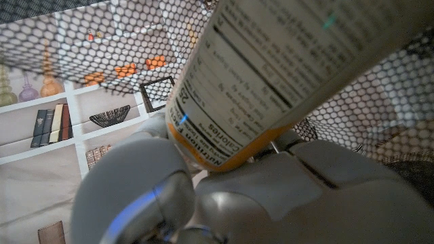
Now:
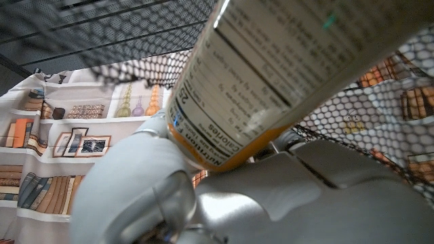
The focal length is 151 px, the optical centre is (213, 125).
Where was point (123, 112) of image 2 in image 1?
[3, 99]
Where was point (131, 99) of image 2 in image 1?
[12, 81]
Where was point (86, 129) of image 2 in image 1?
out of view
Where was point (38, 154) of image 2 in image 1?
out of view
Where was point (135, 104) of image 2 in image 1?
[20, 86]
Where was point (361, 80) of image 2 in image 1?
hidden
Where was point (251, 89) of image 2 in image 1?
moved
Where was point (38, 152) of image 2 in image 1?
out of view
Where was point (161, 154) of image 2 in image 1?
moved
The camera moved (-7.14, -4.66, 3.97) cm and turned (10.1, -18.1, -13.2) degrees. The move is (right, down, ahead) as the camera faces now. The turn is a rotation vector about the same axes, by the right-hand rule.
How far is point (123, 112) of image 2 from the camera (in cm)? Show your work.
Same point in image 1: (3, 99)
Lens distortion: small
Corrected for the turn = (3, 99) rotated by (-10.1, 18.1, 13.2) degrees = (111, 100)
Disparity in x = 111 - 123 = -12 px
Pixels from centre = 111 - 213 = -102 px
Depth = (focal length × move right - pixels from centre × move ahead) / disparity = (151 × (-7.14) - (-102) × 3.97) / (-12) = (-1078.14 - (-404.94)) / (-12) = -673.2 / (-12) = 56.1 cm
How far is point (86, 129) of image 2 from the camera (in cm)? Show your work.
Same point in image 1: out of view, so can't triangulate
Depth by eye ≈ 54.7 cm
